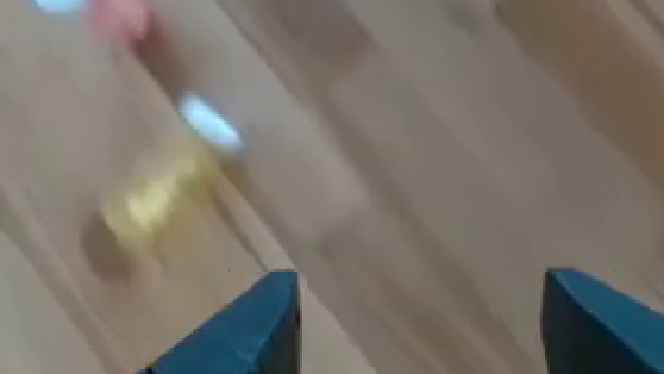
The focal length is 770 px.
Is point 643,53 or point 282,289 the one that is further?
point 643,53

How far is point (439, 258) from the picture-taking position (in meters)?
0.312

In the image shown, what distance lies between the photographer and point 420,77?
32.0cm

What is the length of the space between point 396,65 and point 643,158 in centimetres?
10.7

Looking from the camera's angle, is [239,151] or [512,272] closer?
[512,272]

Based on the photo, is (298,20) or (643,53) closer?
(643,53)

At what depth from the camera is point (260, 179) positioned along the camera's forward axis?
0.330 meters

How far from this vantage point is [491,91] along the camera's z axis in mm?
314

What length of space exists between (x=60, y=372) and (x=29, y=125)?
0.113m

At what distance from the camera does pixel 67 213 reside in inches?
13.77

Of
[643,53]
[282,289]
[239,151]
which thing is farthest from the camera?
[239,151]

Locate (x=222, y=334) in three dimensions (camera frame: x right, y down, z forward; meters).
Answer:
(-0.012, 0.016, 0.083)

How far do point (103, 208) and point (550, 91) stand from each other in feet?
0.656

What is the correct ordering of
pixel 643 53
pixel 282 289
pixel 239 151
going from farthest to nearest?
pixel 239 151 → pixel 643 53 → pixel 282 289

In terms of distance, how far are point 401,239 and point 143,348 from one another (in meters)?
0.120

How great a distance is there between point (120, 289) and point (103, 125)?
7.4cm

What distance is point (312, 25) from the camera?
1.089 ft

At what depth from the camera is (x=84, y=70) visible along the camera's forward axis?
355 mm

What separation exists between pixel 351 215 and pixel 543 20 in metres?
0.113

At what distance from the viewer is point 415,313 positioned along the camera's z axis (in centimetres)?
31.2

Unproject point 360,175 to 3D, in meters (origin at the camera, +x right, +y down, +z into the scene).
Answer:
(0.012, -0.005, 0.321)

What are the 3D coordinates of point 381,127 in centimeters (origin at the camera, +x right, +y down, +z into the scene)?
(2.1, -2.5, 32.1)

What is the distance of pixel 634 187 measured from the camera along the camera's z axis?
0.985 ft
